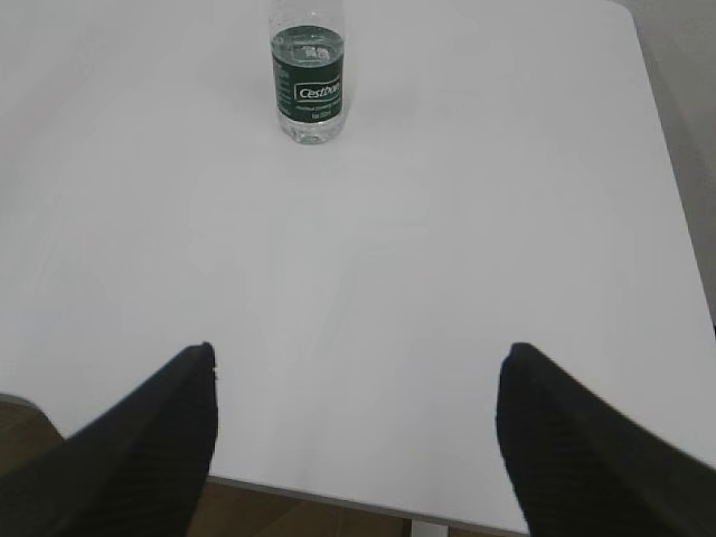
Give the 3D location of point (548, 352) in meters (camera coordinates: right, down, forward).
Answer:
(0.127, 0.071, 0.373)

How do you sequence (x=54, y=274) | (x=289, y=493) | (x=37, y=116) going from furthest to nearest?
(x=37, y=116)
(x=54, y=274)
(x=289, y=493)

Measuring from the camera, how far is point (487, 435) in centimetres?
33.7

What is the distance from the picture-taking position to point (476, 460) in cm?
32.8

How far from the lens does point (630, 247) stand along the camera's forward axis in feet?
1.41

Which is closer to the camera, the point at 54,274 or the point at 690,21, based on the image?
the point at 54,274

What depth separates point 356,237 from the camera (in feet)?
1.41

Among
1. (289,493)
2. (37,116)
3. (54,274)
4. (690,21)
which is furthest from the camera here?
(690,21)

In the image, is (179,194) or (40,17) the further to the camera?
(40,17)

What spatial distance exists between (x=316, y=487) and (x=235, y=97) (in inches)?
14.31

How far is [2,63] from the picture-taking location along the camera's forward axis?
548 millimetres

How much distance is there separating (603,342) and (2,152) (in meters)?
0.50

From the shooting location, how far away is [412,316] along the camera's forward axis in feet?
1.27

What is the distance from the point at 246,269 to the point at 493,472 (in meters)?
0.22

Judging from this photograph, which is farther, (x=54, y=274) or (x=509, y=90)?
(x=509, y=90)

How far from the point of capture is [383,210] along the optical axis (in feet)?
1.46

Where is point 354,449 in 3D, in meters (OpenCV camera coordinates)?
(-0.004, 0.120, 0.330)

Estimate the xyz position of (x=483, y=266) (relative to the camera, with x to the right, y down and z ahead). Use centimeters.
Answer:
(9.3, 1.4, 41.5)

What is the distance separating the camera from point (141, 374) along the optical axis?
354mm

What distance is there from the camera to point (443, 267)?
1.356ft

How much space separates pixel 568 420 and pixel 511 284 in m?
0.33

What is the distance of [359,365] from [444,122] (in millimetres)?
260

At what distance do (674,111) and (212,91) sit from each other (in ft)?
2.01
